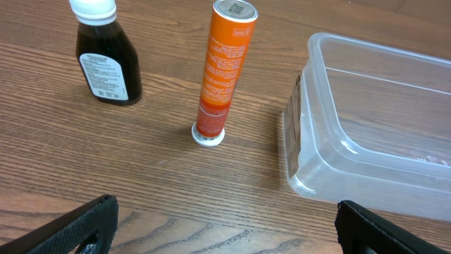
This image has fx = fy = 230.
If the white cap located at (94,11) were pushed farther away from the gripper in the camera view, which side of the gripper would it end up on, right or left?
left
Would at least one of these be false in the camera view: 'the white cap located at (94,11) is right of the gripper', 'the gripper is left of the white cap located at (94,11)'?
yes
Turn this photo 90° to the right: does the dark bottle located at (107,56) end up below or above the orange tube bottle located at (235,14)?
above
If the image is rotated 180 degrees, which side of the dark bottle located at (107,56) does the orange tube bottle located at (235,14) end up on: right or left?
left
